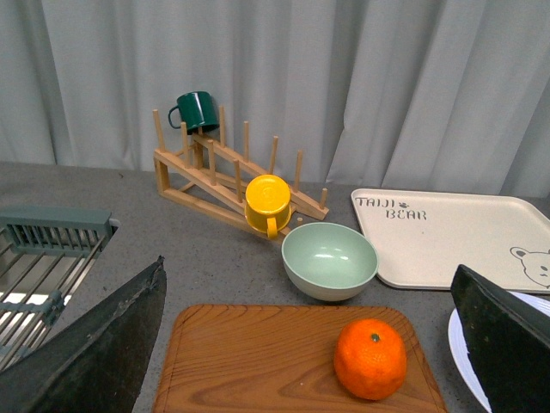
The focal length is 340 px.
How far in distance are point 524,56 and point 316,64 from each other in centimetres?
37.6

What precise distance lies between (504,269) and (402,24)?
45.3 centimetres

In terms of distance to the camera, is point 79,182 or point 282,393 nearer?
point 282,393

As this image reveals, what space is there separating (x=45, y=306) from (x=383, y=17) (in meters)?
0.70

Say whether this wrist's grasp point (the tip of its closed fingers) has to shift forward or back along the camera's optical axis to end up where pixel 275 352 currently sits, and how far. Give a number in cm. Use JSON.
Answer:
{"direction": "forward", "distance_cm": 29.6}

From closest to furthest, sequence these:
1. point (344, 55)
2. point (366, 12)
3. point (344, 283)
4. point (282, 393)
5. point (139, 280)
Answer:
point (139, 280) → point (282, 393) → point (344, 283) → point (366, 12) → point (344, 55)

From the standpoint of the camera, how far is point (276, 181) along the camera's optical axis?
517mm

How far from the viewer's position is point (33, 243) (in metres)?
0.62

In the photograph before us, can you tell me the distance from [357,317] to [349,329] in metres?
0.09

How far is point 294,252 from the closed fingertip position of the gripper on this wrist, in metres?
0.41

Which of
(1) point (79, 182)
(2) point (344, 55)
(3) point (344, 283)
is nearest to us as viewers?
(3) point (344, 283)

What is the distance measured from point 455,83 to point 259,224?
1.492 ft

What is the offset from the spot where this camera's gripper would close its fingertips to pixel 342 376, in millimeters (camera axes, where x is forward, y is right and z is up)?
(247, 59, -150)

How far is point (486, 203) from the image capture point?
749 mm

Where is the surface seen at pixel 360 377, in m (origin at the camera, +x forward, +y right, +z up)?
(0.331, 0.083, -0.160)

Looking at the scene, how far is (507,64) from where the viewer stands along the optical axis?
2.043ft

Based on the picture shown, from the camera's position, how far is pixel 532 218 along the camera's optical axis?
2.325 ft

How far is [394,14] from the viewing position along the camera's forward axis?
577 millimetres

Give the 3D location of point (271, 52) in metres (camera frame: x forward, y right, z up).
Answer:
(0.632, -0.006, 0.293)

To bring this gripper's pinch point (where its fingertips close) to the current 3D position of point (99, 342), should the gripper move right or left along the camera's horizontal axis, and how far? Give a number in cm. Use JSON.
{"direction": "left", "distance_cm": 4.5}

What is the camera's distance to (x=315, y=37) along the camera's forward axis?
60.1 cm

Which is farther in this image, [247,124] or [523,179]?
[523,179]

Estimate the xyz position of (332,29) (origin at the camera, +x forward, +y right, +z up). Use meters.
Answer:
(0.598, 0.101, 0.319)

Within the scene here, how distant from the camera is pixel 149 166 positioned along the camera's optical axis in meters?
0.77

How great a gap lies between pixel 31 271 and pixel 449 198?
0.82 meters

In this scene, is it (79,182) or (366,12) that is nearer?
(366,12)

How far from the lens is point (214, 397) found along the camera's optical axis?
0.35 meters
